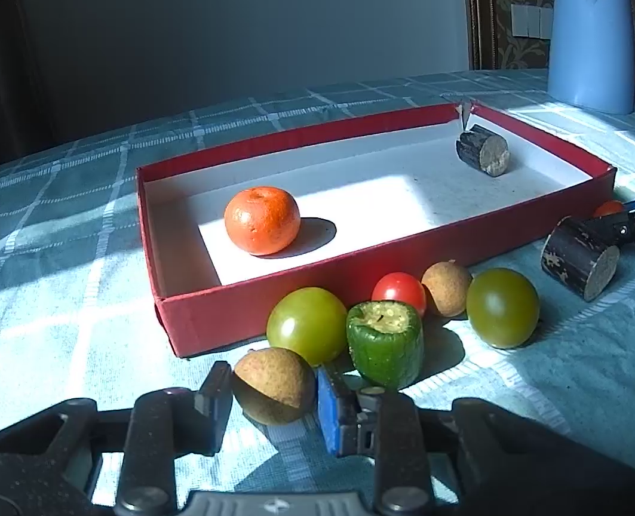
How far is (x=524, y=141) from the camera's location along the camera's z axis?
0.356m

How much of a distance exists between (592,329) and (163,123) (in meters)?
0.567

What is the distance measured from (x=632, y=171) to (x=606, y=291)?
0.718 feet

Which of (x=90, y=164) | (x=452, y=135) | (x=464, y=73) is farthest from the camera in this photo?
(x=464, y=73)

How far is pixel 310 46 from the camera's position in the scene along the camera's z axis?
109.5 centimetres

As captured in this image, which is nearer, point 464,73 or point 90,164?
point 90,164

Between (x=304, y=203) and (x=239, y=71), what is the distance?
3.123ft

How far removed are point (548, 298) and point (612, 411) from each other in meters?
0.080

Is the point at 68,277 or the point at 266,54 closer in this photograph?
the point at 68,277

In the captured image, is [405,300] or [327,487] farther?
[405,300]

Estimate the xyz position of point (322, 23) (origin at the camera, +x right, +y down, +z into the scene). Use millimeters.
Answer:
(23, -617, 1063)

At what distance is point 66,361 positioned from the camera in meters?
0.193

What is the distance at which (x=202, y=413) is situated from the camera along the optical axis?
0.330ft

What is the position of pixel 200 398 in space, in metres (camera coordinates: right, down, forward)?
(-0.028, 0.035, 0.103)

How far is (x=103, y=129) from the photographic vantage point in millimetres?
1163

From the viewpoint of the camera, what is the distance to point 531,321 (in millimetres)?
175

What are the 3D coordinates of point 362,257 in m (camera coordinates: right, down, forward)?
(0.020, 0.000, 0.201)

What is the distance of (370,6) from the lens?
104.0 cm

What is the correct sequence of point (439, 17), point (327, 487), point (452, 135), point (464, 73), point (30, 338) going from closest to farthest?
point (327, 487) < point (30, 338) < point (452, 135) < point (464, 73) < point (439, 17)

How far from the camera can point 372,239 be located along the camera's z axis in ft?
0.888

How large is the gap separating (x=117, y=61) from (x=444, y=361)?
1.223 m

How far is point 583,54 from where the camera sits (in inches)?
20.20

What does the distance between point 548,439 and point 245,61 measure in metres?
1.200
